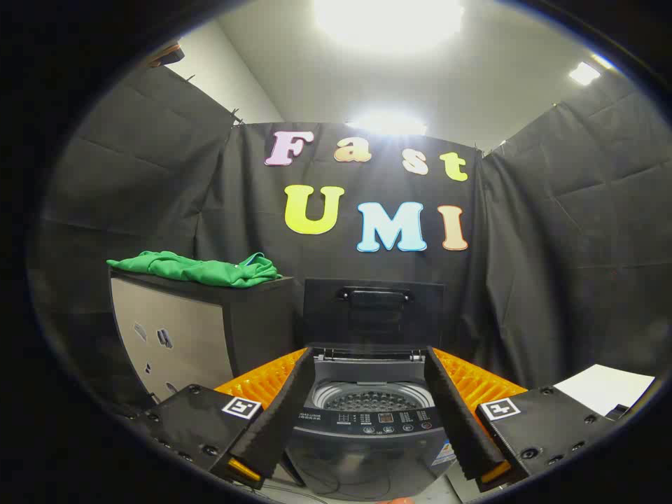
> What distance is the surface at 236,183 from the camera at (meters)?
The camera is 1.18m from the surface at 236,183.
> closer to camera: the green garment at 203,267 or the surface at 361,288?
The green garment at 203,267, it seems.
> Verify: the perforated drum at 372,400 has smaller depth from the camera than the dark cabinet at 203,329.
No
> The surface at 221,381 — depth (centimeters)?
Around 30cm.
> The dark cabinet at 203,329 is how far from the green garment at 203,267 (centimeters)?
Around 11cm.
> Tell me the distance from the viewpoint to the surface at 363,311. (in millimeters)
I'd say 546mm.
